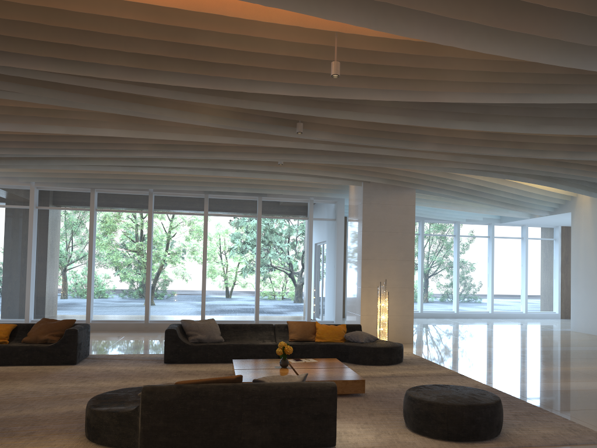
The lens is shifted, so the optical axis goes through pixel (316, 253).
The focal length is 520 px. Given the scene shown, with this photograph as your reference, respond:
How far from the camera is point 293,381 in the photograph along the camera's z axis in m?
4.75

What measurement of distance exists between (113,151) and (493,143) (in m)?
6.33

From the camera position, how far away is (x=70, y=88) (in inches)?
236

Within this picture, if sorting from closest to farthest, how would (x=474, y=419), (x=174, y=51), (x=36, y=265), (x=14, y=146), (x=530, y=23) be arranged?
(x=530, y=23) → (x=474, y=419) → (x=174, y=51) → (x=14, y=146) → (x=36, y=265)

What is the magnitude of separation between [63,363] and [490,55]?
7442 millimetres

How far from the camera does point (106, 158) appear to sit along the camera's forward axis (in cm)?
972

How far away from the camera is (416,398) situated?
507 centimetres

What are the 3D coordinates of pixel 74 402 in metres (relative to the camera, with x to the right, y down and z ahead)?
(-2.78, 1.71, 5.95)

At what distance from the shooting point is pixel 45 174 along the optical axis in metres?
12.2

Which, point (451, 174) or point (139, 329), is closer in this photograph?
point (451, 174)

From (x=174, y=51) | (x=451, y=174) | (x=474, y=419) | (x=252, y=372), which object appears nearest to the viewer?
(x=474, y=419)

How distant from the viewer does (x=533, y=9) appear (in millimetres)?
4307

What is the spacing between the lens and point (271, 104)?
6.26 meters

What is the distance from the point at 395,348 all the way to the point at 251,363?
2641 mm

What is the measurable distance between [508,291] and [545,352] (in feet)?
29.1

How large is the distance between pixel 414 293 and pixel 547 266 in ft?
17.9

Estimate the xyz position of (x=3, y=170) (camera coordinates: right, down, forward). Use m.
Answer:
(-7.31, -1.96, 12.07)

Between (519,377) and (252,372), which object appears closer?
(252,372)

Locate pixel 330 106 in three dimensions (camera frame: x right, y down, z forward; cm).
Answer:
(18, -182, 640)

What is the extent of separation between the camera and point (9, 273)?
12.6m

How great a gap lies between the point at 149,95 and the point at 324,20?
2.53m

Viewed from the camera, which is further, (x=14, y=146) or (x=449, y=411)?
(x=14, y=146)

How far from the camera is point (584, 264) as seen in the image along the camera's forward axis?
48.3ft
